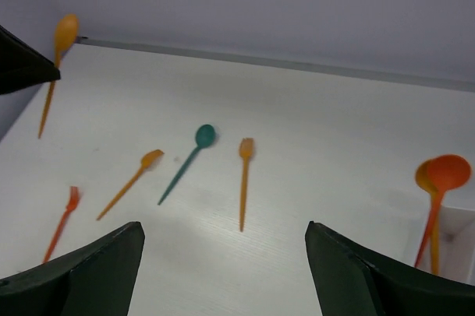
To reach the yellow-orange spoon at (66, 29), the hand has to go left.
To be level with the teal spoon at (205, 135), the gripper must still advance 36.2 centimeters.
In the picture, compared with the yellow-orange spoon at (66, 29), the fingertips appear lower.
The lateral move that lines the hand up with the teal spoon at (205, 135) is 3.5 centimeters left.
